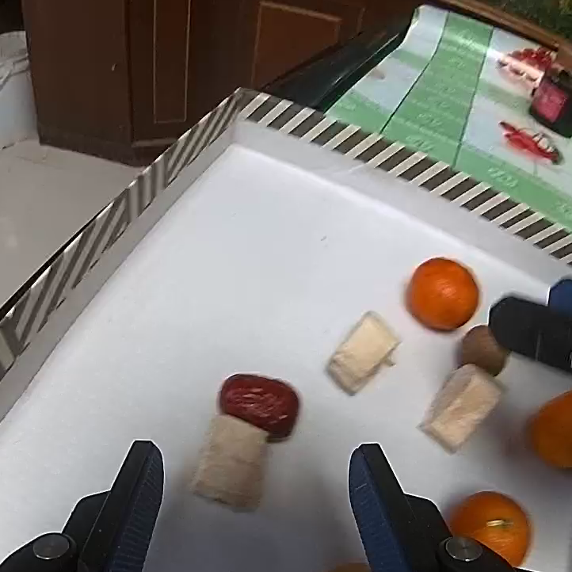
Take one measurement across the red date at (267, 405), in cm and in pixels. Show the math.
Real size: about 2.7 cm
Opposite edges: (224, 382), (295, 420)
Apparent size = sqrt((295 - 224)^2 + (420 - 382)^2) = 81 px
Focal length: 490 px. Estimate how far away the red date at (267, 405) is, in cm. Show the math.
Depth = focal length * real size / apparent size = 490 * 2.7 / 81 = 16.3 cm
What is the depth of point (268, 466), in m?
0.161
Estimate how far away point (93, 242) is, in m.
0.167
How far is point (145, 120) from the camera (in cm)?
138.6
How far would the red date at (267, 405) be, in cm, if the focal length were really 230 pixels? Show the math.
Depth = focal length * real size / apparent size = 230 * 2.7 / 81 = 7.7 cm
